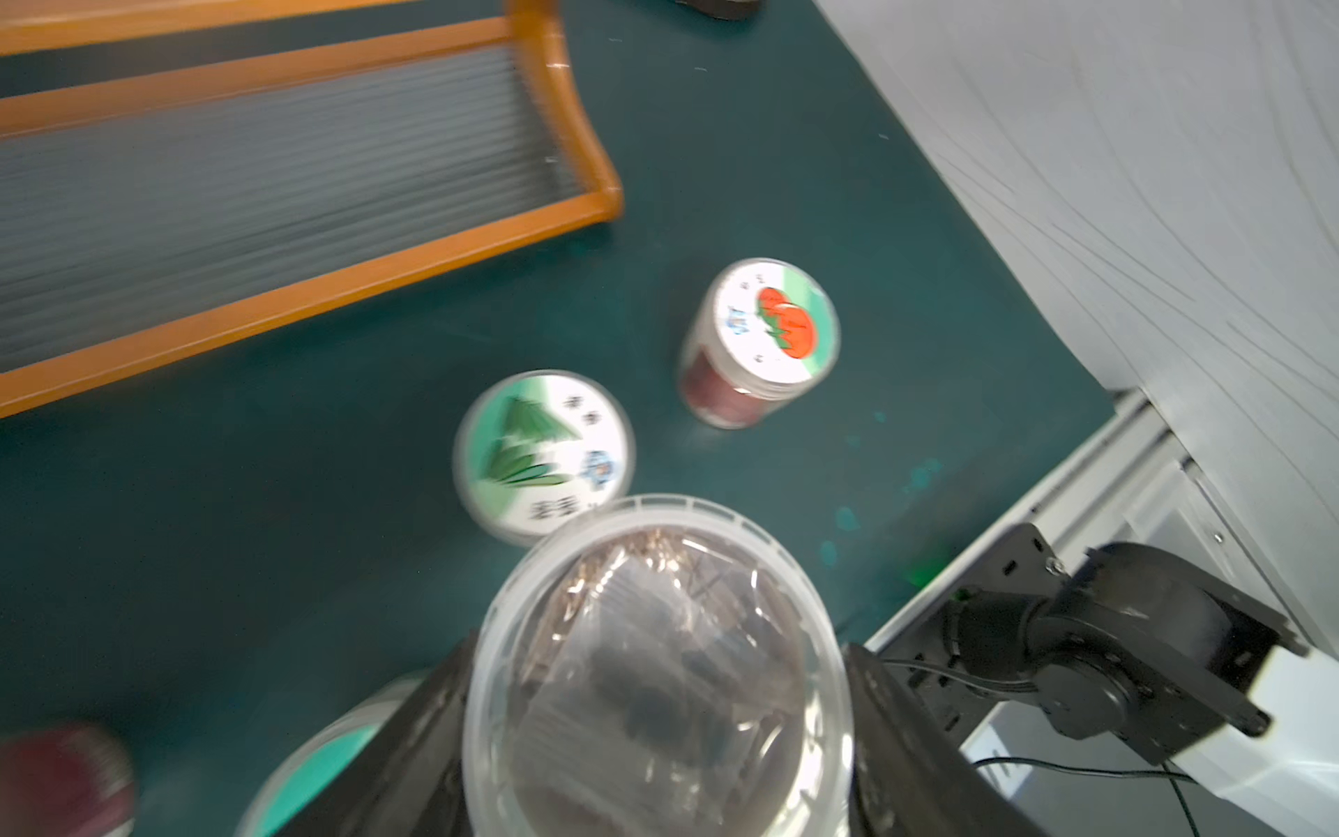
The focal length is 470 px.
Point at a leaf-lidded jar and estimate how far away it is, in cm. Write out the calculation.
Pixel: (544, 453)
Opposite edges: (458, 494), (619, 406)
Apparent span = √((619 − 458)² + (494 − 406)²) = 183 px
True span ≈ 8.7 cm
Distance from the camera = focal length × true span ÷ apparent span = 470 × 8.7 ÷ 183 = 22.3 cm
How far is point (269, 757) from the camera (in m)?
0.243
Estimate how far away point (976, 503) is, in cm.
38.1
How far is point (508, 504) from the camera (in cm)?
22.2
